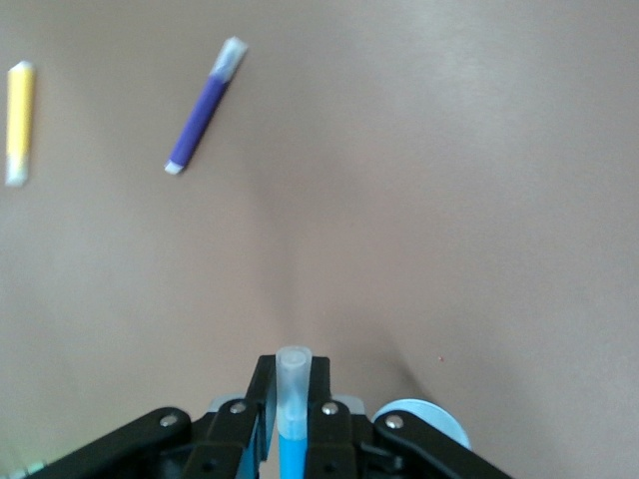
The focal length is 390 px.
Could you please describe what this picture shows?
A black robotic gripper holds a light blue, marker-like object above a plain beige-grey surface, where a yellow and a purple-blue marker-like object lie and a light blue rounded object is partly visible beside the gripper.
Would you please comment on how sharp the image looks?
The image looks rather soft and slightly blurry.
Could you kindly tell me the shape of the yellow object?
It is a straight, slender stick shape.
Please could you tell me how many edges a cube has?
Twelve edges
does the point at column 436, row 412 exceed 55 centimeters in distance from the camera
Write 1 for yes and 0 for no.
0
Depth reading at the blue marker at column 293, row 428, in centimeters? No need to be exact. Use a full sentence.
Along the camera's viewing axis, the blue marker at column 293, row 428 is 15 centimeters out.
